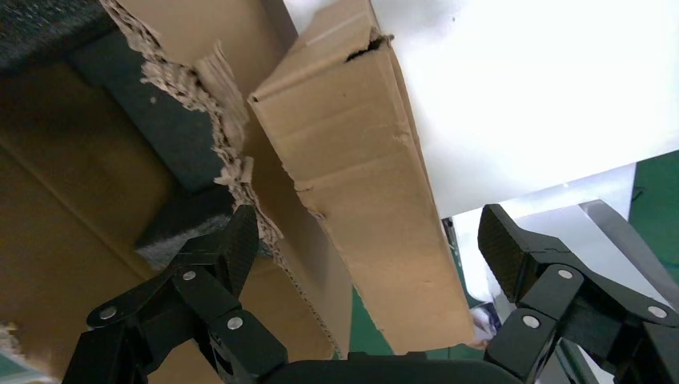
**Verify: the surface at (185, 177) has smaller depth from the camera than the surface at (185, 233).
a. No
b. Yes**
a

**What's the distance to the surface at (167, 173) from the camera position?
a. 504 mm
b. 264 mm**
a

**Is it the case that the surface at (148, 190) lies farther from the camera than the surface at (135, 77)?
a. Yes
b. No**
a

**Determine the distance from the surface at (150, 214) to the surface at (185, 177).
a. 106 mm
b. 69 mm**
b

**Could you estimate how far the surface at (150, 214) is from the camera?
a. 880 mm
b. 1613 mm
c. 2955 mm
d. 480 mm**
d

**distance the surface at (148, 190) and the surface at (135, 77)
a. 1334 mm
b. 314 mm
c. 152 mm
d. 647 mm**
c

**Distance, the surface at (185, 233) to the surface at (167, 173)?
a. 15 mm
b. 137 mm
c. 66 mm
d. 32 mm**
b

